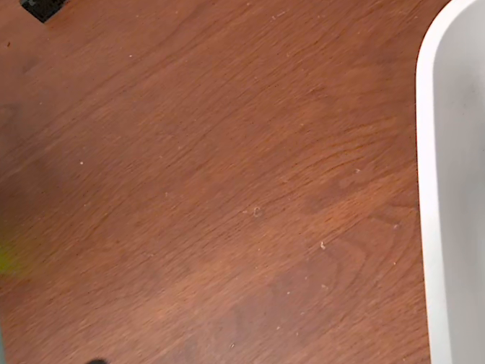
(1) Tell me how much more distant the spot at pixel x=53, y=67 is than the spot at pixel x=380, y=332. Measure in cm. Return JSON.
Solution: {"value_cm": 15.2}
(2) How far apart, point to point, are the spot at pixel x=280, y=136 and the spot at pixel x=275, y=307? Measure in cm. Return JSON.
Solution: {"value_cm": 9.5}
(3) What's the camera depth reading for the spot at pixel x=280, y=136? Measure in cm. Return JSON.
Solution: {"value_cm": 30.8}
